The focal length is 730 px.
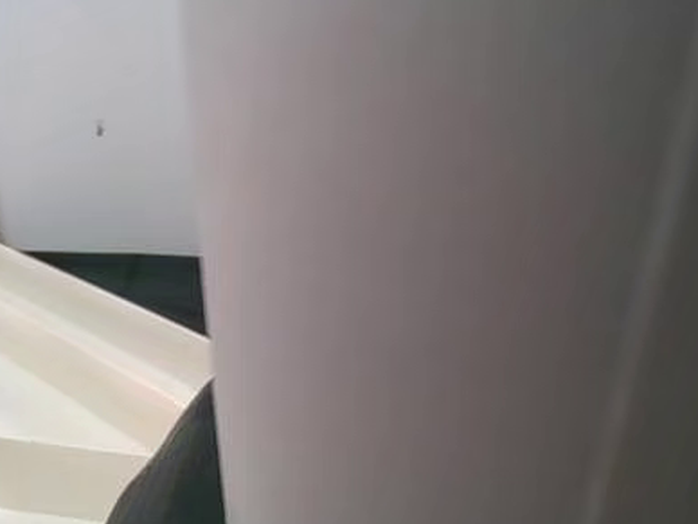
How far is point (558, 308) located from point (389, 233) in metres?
0.013

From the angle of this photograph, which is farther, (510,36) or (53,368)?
(53,368)

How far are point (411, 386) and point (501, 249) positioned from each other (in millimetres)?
13

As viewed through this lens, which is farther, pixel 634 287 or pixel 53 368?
pixel 53 368

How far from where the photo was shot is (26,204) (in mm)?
622

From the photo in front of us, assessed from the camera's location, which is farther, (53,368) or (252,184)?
(53,368)

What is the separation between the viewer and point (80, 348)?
1.258 ft

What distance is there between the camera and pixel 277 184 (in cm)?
5.4

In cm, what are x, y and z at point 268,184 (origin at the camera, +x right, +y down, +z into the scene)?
(-0.6, -0.6, 5.5)

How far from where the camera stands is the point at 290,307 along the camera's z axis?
0.057m

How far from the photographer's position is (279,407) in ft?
0.197

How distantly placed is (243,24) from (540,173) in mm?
23

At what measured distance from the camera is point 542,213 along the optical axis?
47 mm

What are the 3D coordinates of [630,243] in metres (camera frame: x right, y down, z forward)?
(0.018, -0.001, 0.046)

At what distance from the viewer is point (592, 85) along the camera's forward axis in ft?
0.144

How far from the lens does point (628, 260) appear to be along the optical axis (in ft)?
0.154

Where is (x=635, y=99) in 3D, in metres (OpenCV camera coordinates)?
(0.017, -0.010, 0.044)

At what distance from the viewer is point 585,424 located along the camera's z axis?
5.1cm

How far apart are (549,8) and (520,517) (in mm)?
37
